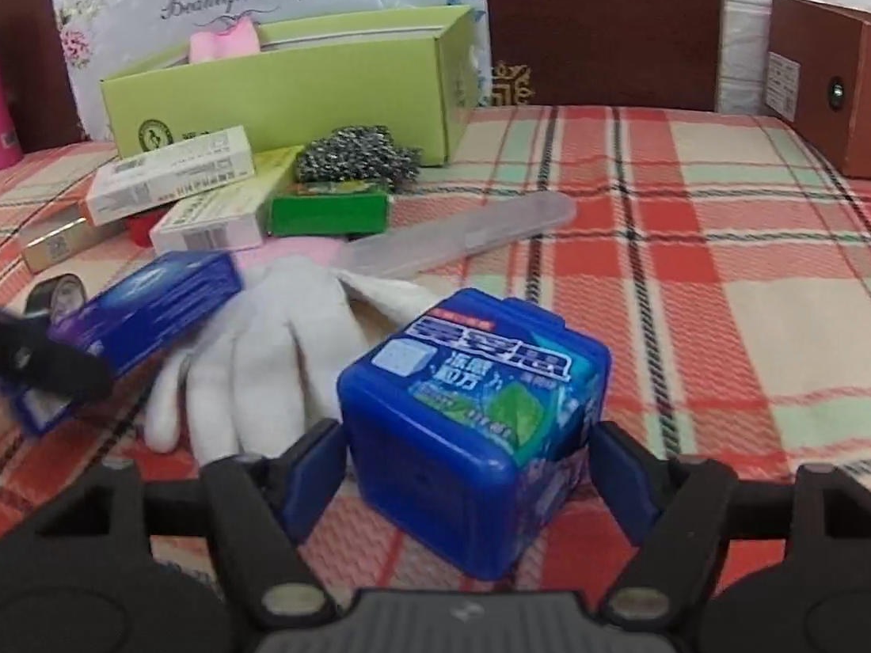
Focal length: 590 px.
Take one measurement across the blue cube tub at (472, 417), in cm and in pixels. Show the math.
Actual size ≈ 6.7 cm
Opposite edges: (393, 523), (543, 310)
Size in the image = √((543 − 393)² + (523 − 310)²) = 261 px
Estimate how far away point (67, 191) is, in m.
0.431
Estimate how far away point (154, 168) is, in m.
0.328
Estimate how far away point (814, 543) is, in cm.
6.2
